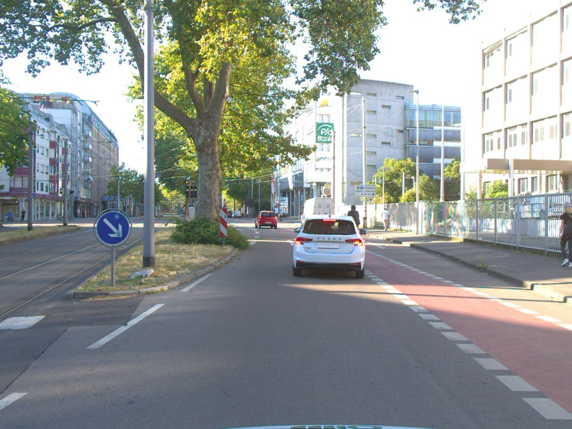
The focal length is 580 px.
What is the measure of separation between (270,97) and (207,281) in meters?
23.1

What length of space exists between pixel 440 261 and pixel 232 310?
12258 millimetres

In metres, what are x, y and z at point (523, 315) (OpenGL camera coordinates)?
(3.68, -1.50, -8.83)

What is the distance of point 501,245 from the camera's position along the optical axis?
23.2 m

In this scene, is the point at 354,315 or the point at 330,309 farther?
the point at 330,309

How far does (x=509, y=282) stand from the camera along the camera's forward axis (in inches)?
539

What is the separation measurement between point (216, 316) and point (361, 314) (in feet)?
7.08

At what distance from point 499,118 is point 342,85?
162 feet

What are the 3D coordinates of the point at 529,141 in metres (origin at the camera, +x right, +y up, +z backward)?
(24.28, 6.95, -56.76)

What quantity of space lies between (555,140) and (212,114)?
4103cm

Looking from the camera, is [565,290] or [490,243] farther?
[490,243]

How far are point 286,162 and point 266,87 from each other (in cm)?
446

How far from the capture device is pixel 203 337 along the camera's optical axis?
6.99 m

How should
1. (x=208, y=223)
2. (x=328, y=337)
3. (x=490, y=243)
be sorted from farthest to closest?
(x=490, y=243), (x=208, y=223), (x=328, y=337)

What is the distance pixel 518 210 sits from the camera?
70.2 ft

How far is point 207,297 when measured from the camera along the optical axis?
1008 cm

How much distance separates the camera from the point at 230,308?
349 inches

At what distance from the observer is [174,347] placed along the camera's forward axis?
6.63 metres

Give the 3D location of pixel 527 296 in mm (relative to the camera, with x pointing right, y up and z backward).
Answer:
(4739, -1540, -11164)

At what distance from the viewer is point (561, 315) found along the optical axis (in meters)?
9.00

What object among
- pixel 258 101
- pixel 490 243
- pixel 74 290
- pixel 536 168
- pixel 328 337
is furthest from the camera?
pixel 536 168

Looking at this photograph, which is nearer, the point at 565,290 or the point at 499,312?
the point at 499,312

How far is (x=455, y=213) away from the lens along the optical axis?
2958 centimetres
